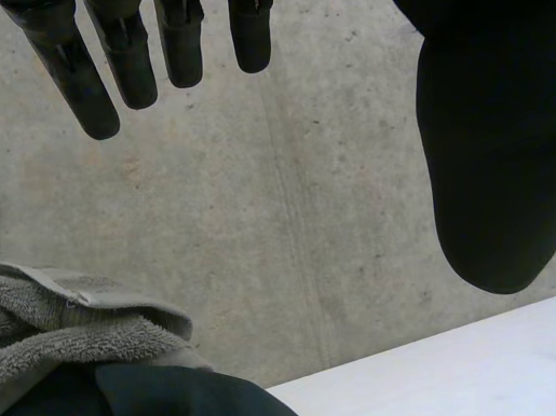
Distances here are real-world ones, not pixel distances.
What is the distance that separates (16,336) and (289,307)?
19.22 inches

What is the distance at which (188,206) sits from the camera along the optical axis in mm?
692

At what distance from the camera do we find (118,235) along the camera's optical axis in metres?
0.662

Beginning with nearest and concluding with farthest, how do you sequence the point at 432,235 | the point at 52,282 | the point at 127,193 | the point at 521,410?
the point at 52,282 < the point at 521,410 < the point at 127,193 < the point at 432,235

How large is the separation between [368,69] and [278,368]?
558 millimetres

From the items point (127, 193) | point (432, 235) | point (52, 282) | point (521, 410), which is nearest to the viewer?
point (52, 282)

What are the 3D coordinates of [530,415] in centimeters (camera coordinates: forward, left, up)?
(46.0, -27.4, -22.6)

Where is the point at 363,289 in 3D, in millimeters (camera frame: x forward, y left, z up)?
(758, -151, -146)

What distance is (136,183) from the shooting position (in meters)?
0.674

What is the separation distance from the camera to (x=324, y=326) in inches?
28.98

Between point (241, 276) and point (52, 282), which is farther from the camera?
point (241, 276)

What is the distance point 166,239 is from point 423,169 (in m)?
0.485

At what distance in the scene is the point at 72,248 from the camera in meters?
0.644

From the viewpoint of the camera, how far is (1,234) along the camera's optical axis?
2.036ft

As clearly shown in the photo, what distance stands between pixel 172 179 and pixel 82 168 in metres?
0.139

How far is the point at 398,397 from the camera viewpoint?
22.47 inches

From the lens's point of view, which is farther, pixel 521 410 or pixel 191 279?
pixel 191 279

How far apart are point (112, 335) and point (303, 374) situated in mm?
519

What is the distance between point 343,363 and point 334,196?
0.967 feet

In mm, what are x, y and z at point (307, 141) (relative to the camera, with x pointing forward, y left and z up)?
(751, -50, 116)

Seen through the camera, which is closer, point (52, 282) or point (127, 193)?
point (52, 282)

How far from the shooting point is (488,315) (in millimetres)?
818

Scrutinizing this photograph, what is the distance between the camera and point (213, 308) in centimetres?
69.1
